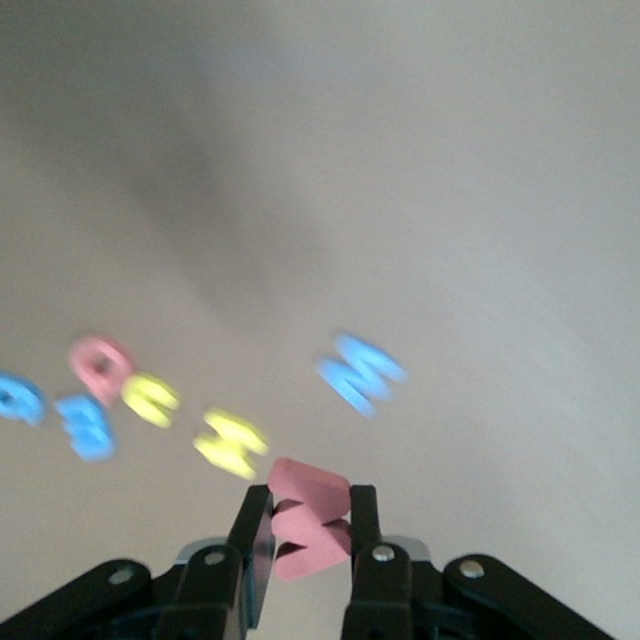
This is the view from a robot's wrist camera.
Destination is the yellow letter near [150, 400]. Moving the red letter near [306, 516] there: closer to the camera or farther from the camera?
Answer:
farther
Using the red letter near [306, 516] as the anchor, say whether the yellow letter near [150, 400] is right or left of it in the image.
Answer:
left
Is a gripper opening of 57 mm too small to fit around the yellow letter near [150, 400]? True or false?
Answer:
false
